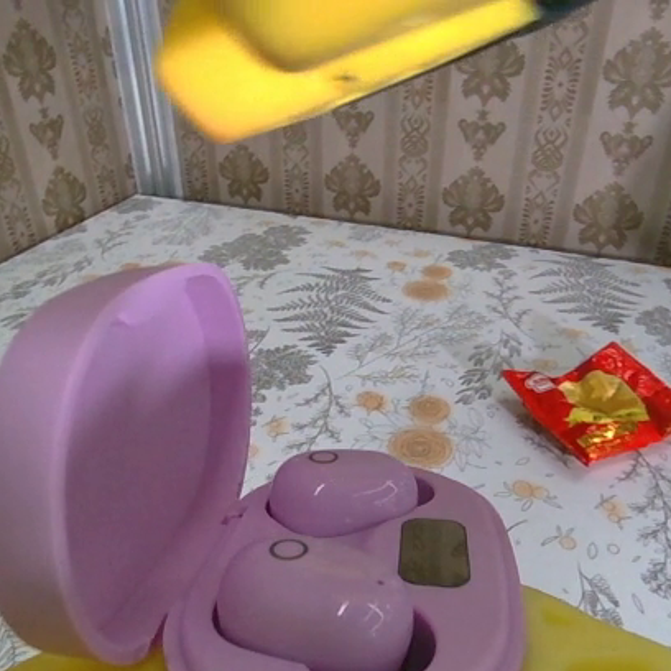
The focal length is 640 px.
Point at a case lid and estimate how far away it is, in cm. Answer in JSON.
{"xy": [111, 461], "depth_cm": 7.2}
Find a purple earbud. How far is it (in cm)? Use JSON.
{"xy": [319, 604], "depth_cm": 6.2}
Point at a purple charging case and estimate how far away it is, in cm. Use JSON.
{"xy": [111, 517], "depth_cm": 7.2}
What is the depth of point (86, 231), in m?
0.69
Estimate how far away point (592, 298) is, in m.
0.56
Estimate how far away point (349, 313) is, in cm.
53.2
